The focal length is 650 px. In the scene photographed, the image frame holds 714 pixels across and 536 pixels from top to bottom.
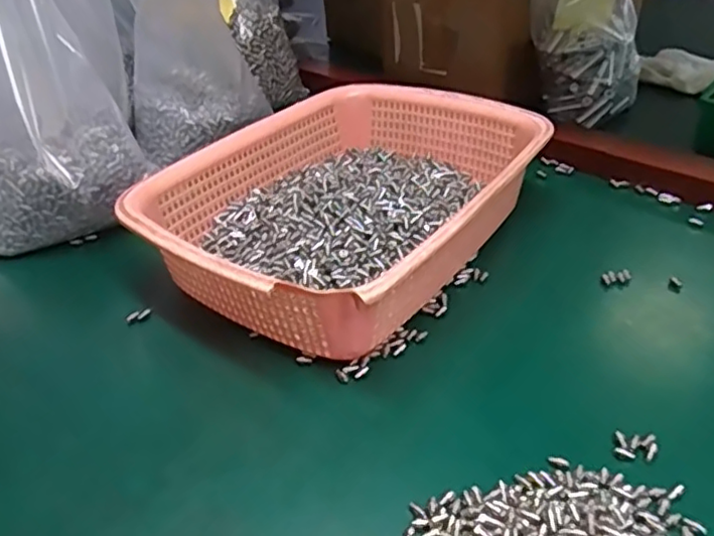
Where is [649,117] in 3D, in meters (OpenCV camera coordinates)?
(0.302, -0.155, 0.671)

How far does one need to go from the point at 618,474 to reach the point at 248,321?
0.751ft

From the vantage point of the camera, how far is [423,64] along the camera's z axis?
28.23 inches

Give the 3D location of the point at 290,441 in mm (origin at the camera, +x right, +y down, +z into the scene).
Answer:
(-36, 95, 353)

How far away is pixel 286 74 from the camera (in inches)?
27.65

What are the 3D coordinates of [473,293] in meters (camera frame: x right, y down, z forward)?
(0.082, 0.018, 0.457)

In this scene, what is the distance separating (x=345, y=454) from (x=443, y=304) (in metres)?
0.14

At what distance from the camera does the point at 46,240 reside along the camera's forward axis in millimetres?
510

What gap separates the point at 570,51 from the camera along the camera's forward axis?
62.0cm

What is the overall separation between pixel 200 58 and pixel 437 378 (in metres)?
0.36

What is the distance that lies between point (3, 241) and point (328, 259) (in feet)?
0.86

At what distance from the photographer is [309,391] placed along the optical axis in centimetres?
38.5

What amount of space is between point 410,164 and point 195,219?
19.2cm

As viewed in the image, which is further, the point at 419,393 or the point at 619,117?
the point at 619,117

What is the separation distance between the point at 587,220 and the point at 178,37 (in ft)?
1.24

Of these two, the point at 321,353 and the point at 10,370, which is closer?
the point at 321,353

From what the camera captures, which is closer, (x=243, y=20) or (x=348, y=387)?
(x=348, y=387)

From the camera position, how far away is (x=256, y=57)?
26.24 inches

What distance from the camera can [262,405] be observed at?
1.243 feet

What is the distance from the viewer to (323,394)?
0.38 metres

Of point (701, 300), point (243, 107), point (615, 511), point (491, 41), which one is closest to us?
point (615, 511)

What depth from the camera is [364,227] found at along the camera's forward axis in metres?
0.47

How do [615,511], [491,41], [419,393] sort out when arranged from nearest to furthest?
[615,511] → [419,393] → [491,41]
